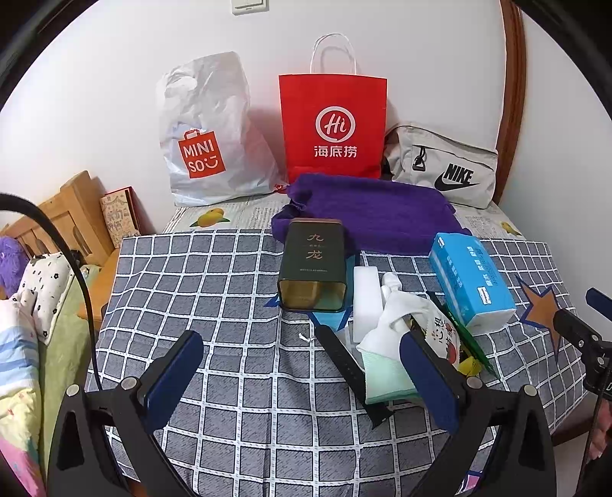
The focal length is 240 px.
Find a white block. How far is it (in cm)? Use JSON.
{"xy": [365, 298], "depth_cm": 24.3}
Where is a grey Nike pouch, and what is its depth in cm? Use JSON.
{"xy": [444, 168], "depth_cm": 45.5}
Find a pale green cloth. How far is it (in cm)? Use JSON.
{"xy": [386, 377], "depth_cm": 20.0}
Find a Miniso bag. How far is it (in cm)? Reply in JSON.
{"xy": [207, 134], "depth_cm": 36.3}
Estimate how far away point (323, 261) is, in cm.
27.7
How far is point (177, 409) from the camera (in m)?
0.20
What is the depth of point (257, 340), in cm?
26.9
